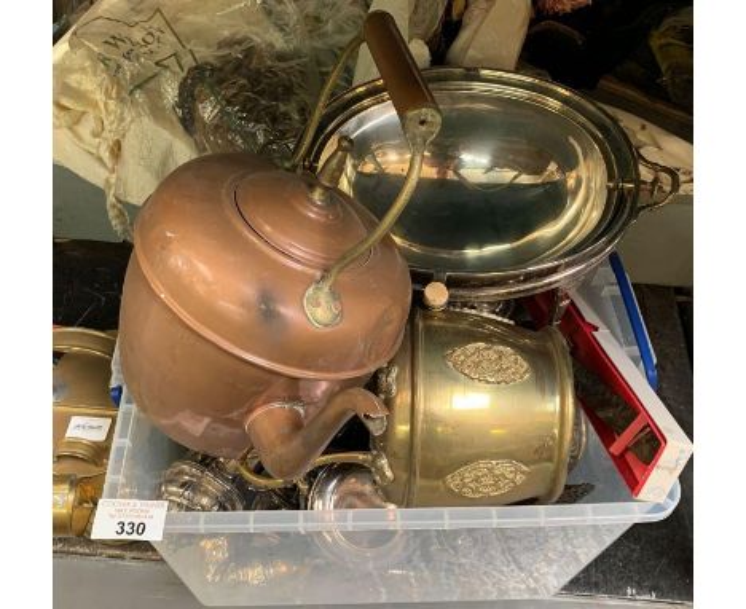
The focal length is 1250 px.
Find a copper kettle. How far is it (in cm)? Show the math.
Position in the image: (270, 289)
Edge pixels: (193, 448), (397, 31)
Size in pixels = sqrt((397 - 193)**2 + (448 - 31)**2) = 464 px
Physical size ~ 30.2 cm
Depth = focal length * physical size / size in pixels = 1250 * 30.2 / 464 = 81.4 cm
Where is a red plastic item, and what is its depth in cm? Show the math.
Position in the image: (612, 381)
Edge pixels: (550, 292), (649, 475)
Size in pixels = sqrt((649 - 550)**2 + (475 - 292)**2) = 208 px
Physical size ~ 16.9 cm
Depth = focal length * physical size / size in pixels = 1250 * 16.9 / 208 = 101.6 cm
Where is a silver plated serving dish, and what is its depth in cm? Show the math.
Position in the image: (498, 180)
Edge pixels: (313, 145), (667, 200)
Size in pixels = sqrt((667 - 313)**2 + (200 - 145)**2) = 358 px
Physical size ~ 30.2 cm
Depth = focal length * physical size / size in pixels = 1250 * 30.2 / 358 = 105.4 cm
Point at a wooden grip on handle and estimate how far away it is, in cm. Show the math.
Position in the image: (396, 64)
Edge pixels: (372, 13), (418, 109)
Size in pixels = sqrt((418 - 372)**2 + (109 - 13)**2) = 106 px
Physical size ~ 6.6 cm
Depth = focal length * physical size / size in pixels = 1250 * 6.6 / 106 = 77.8 cm
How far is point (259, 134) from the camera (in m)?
1.097
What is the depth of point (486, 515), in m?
0.920
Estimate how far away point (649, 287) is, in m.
1.337
